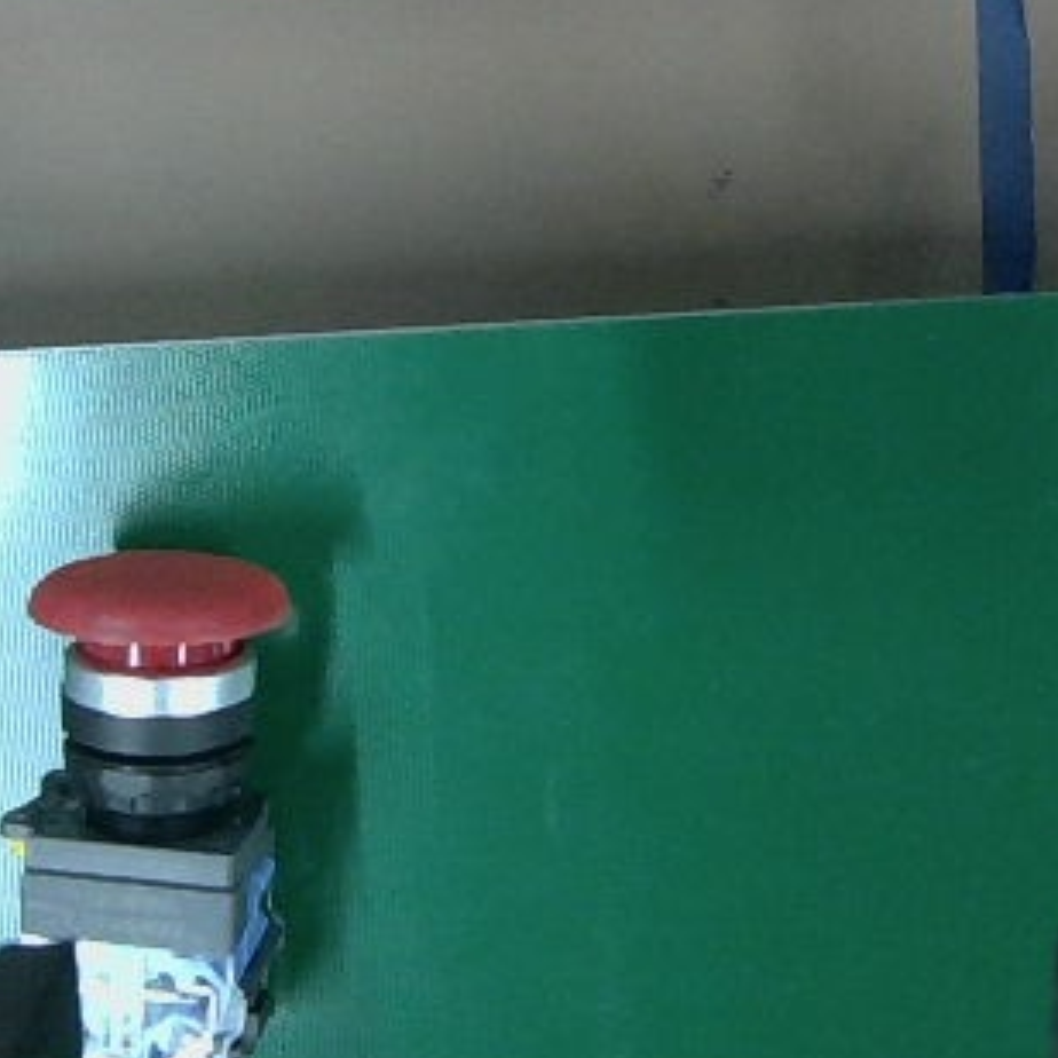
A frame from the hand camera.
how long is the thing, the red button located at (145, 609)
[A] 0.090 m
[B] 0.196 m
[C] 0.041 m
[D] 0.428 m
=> C
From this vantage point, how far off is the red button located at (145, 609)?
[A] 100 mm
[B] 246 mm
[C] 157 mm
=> B
